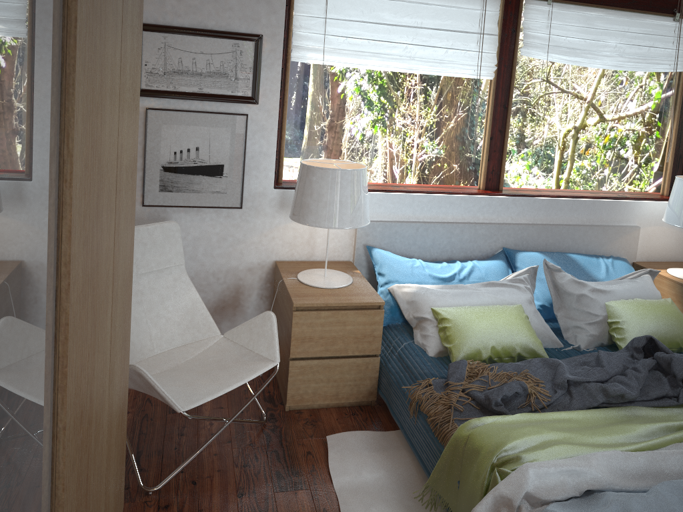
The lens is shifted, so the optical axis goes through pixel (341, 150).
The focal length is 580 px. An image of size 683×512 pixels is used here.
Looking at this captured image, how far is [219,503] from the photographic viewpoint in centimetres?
204

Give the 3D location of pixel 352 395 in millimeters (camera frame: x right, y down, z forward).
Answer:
(51, 1134, 2697)

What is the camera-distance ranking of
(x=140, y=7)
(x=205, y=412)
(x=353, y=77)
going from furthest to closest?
(x=353, y=77) → (x=205, y=412) → (x=140, y=7)

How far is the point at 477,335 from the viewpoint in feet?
8.49

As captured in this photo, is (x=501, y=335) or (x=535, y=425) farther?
(x=501, y=335)

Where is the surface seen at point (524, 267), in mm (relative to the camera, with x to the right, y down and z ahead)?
(1044, 669, 3319)

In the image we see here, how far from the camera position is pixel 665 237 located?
380cm

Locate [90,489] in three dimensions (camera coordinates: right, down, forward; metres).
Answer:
(-0.43, 0.59, 1.01)

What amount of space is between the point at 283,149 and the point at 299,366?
116 cm

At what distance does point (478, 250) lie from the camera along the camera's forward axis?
3.44m

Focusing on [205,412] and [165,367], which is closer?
[165,367]

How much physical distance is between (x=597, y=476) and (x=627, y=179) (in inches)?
98.2

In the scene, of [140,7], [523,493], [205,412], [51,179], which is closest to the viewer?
[51,179]

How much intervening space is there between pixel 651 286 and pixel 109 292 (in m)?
2.99

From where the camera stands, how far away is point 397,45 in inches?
130

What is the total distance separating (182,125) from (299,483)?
1.69 m

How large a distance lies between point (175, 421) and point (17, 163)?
2.32 m

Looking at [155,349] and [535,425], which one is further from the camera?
[155,349]

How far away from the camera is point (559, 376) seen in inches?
89.3

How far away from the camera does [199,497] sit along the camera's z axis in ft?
6.78

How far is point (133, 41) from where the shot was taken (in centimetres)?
132

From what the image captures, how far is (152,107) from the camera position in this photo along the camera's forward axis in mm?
2928

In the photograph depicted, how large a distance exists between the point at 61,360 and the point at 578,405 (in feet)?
6.62
